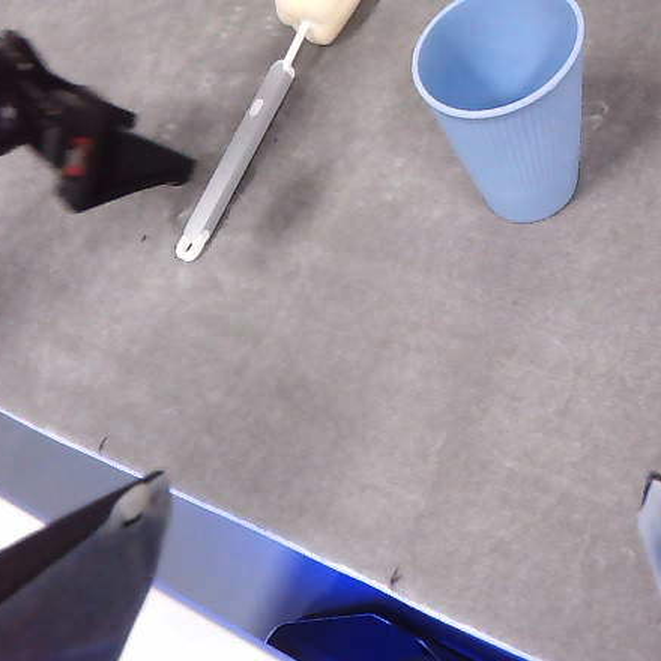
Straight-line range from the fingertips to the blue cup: 30.5 cm.
